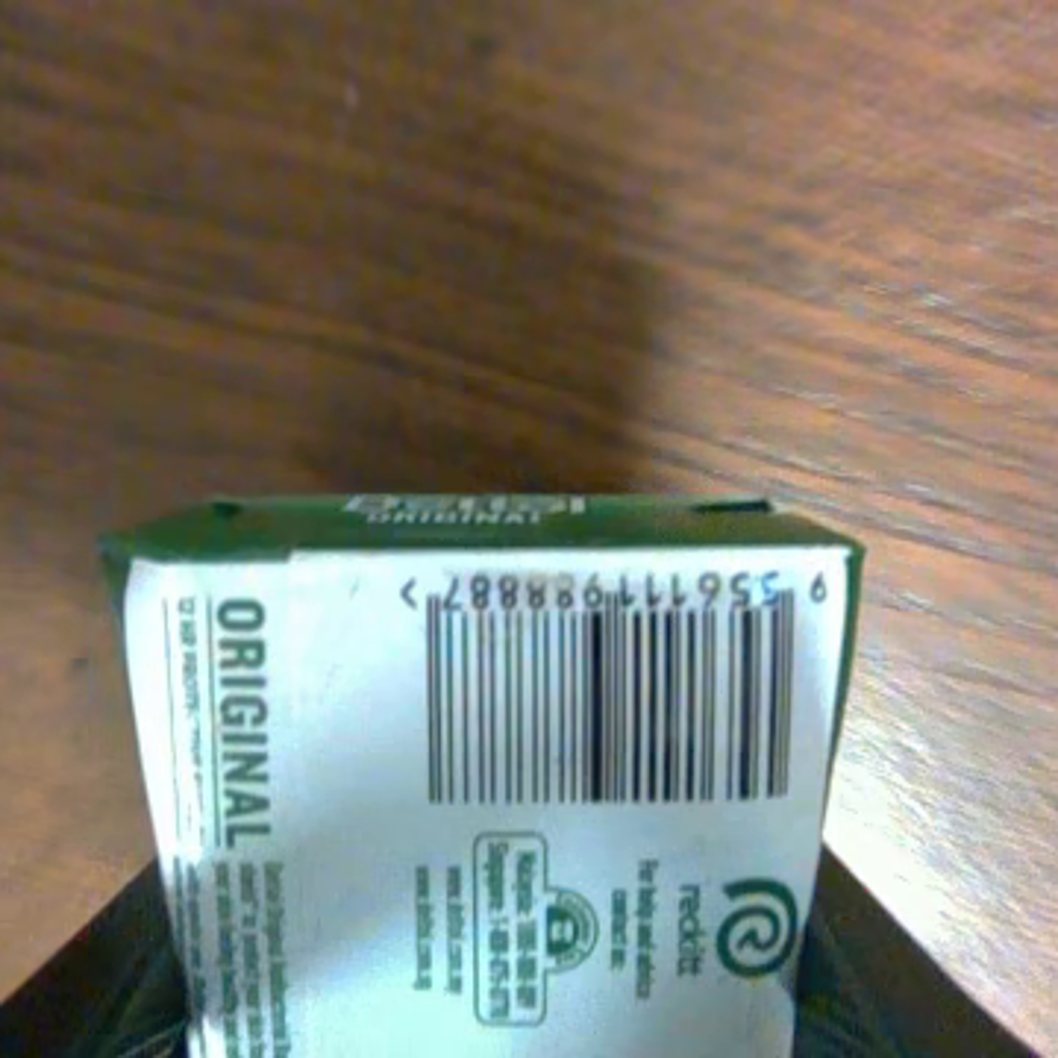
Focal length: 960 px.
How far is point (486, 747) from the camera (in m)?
0.07
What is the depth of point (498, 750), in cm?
6.6
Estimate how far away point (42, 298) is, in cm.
10.5
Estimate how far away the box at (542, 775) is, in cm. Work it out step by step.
Physical span ≈ 4.8 cm
Edges: (149, 778), (828, 774)
Span in the image = √((828 - 149)² + (778 - 774)²) = 679 px
Depth = focal length · physical span / span in the image = 960 · 4.8 / 679 = 6.8 cm
